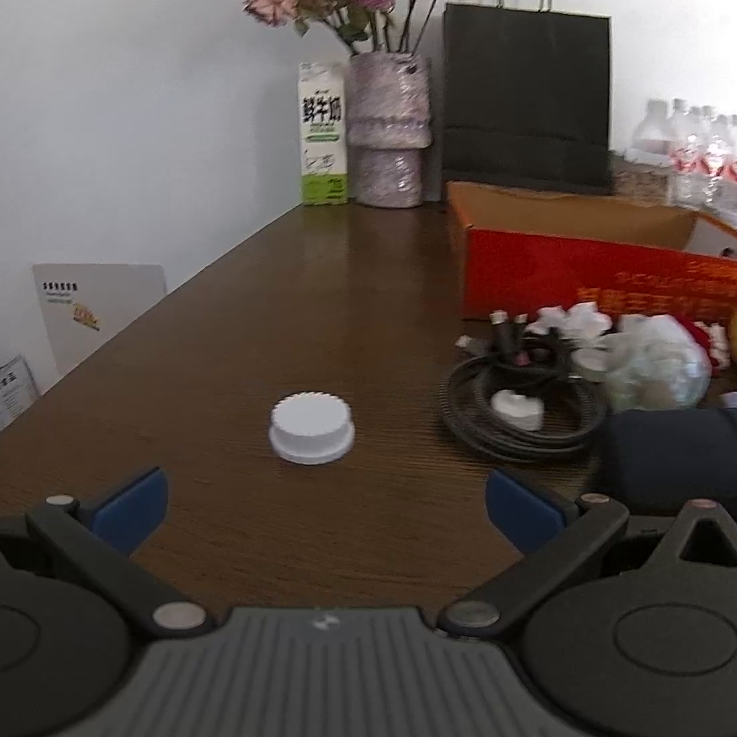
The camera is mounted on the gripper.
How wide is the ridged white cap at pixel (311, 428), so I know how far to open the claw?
around 4.0 centimeters
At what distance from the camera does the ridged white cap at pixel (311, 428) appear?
around 22.8 centimeters
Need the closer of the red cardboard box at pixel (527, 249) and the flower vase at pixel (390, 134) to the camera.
the red cardboard box
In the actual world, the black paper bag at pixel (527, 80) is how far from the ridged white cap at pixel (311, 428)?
around 64.0 centimeters
